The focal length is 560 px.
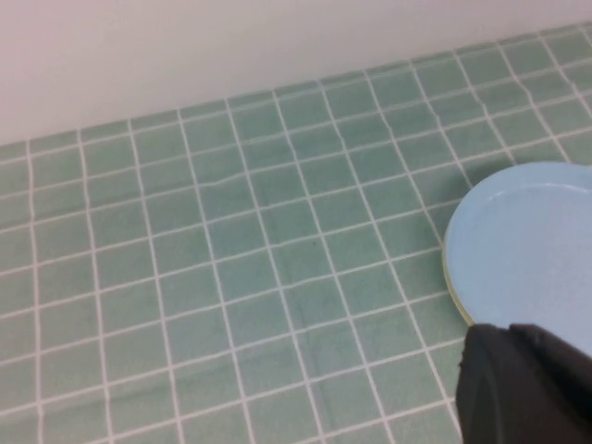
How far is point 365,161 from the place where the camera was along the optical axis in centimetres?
57.5

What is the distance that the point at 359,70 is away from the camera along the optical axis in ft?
2.118

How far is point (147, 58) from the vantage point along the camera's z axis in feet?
1.806

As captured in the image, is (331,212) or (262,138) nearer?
(331,212)

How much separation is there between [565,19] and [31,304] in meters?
0.646

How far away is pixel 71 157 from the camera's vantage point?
0.581 meters

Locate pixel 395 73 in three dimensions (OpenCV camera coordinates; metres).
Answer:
(0.121, -0.181, 0.646)

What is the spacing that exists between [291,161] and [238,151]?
0.189ft

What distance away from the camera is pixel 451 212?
53.7cm

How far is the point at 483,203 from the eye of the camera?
525 mm

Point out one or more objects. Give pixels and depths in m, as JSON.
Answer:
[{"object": "blue plate", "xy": [527, 240], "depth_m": 0.504}]

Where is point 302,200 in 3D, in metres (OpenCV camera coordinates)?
(0.012, -0.030, 0.546)

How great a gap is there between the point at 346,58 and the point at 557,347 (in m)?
0.556

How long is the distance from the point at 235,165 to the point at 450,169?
0.716ft

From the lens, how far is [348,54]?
611 mm

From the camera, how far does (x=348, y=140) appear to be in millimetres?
592

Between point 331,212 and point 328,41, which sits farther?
point 328,41

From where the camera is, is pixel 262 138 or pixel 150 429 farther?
pixel 262 138
